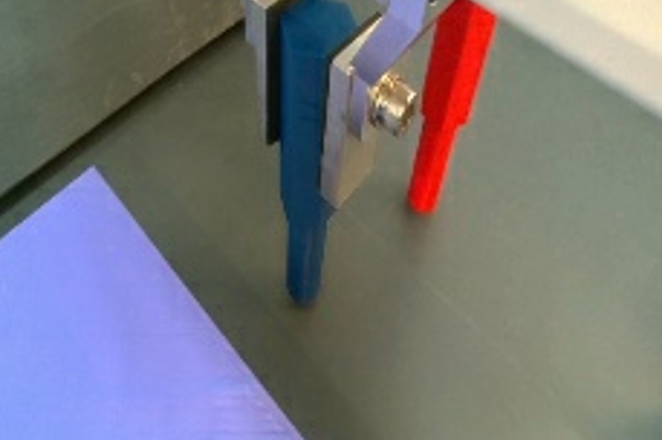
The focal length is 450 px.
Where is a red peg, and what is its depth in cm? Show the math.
Pixel: (466, 30)
Edge pixels: (424, 100), (469, 112)
Apparent span = sqrt((469 - 424)**2 + (112 - 100)**2) = 47 px
Actual span ~ 1.8 cm
Depth = focal length * actual span / apparent span = 450 * 1.8 / 47 = 17.2 cm
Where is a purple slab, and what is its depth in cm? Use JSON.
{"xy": [73, 392], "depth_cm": 13.0}
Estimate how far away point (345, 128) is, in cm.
12.5
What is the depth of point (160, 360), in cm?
13.4
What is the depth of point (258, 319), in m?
0.202
